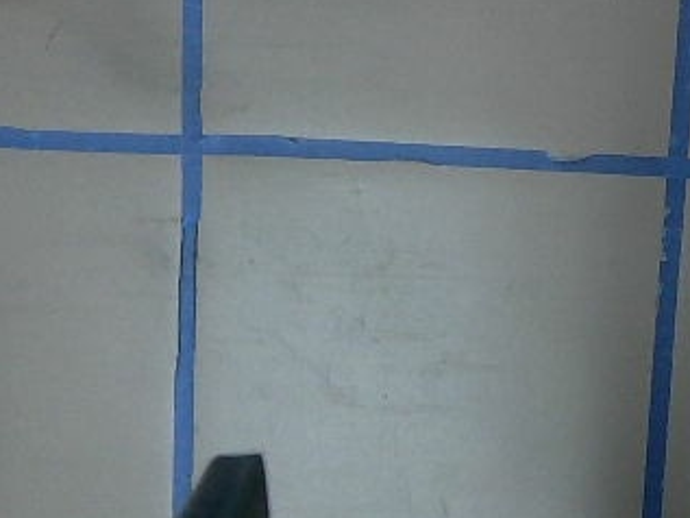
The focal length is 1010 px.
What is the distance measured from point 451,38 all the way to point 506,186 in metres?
0.076

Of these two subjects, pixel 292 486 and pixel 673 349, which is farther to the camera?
pixel 292 486

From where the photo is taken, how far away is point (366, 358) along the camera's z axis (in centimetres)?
50.3

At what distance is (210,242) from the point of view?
0.511 m

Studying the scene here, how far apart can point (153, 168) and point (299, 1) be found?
0.109m

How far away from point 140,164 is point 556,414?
239mm

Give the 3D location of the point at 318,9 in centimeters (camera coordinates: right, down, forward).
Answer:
(-1.2, -12.1, 49.2)

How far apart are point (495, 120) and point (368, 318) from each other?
11.5 cm

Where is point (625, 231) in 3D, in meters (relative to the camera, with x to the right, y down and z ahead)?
(0.136, -0.013, 0.476)

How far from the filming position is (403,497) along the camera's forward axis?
50.6 centimetres

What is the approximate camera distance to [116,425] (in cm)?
52.7

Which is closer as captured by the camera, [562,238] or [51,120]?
[562,238]

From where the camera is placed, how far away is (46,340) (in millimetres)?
530

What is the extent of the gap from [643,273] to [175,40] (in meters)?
0.255

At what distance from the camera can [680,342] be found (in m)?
0.476

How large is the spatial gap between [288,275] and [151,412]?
0.098 m

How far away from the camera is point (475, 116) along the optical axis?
1.586 ft

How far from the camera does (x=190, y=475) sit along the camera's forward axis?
523 millimetres

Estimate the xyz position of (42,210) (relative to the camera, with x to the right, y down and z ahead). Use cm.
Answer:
(-14.8, -2.5, 52.4)

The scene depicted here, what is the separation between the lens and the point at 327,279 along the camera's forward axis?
1.650 feet
